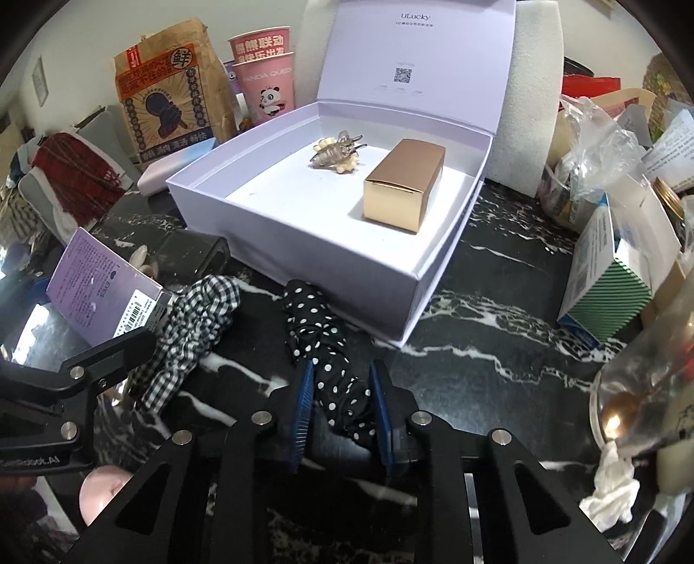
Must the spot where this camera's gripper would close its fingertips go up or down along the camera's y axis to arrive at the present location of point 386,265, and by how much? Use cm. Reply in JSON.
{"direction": "up", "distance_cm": 4.9}

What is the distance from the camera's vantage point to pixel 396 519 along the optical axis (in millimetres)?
92

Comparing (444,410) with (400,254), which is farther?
(400,254)

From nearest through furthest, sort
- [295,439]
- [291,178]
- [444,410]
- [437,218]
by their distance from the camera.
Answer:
[295,439]
[444,410]
[437,218]
[291,178]

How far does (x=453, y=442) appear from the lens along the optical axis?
64 millimetres

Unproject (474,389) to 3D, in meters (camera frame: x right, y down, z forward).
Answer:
(0.073, 0.051, 0.128)

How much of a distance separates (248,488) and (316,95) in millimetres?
405

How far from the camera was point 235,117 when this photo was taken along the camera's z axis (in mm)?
363

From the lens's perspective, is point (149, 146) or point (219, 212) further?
point (149, 146)

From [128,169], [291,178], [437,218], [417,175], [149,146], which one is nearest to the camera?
[417,175]

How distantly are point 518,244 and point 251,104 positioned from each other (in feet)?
1.220

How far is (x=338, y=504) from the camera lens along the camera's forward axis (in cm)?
9.9

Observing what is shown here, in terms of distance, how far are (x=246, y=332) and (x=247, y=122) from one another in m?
0.385

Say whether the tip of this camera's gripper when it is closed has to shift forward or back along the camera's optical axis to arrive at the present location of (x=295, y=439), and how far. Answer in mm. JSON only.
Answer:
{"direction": "back", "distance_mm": 56}

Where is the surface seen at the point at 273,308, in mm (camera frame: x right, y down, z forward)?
(-44, 8, 168)

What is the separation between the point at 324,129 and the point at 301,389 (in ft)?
1.088

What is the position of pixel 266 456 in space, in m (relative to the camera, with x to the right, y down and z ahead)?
(-0.022, 0.046, 0.064)

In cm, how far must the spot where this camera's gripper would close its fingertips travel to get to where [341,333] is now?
1.9

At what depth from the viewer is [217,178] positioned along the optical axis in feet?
0.732

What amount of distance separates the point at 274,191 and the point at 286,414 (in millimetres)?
220

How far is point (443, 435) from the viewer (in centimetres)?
6.8

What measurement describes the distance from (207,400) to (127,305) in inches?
2.75

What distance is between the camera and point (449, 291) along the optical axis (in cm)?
16.7

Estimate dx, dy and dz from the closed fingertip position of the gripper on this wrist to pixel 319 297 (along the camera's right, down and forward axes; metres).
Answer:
(-0.013, -0.036, 0.019)

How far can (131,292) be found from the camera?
106 mm

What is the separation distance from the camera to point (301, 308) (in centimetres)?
14.2
